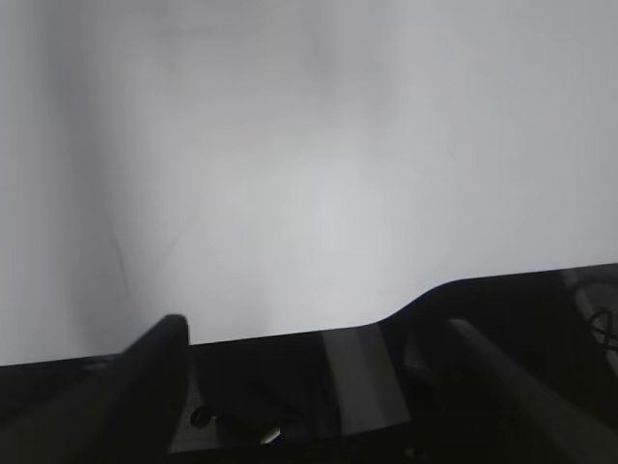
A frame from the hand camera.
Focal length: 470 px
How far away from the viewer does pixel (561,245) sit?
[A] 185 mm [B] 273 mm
[B] 273 mm
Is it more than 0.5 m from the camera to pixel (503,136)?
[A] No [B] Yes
[A] No
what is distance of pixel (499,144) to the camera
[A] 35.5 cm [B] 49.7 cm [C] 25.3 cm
[C] 25.3 cm
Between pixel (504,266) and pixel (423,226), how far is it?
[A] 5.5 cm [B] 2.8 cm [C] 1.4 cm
[A] 5.5 cm
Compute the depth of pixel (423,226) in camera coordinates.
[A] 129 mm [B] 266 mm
[B] 266 mm
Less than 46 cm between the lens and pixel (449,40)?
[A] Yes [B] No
[A] Yes
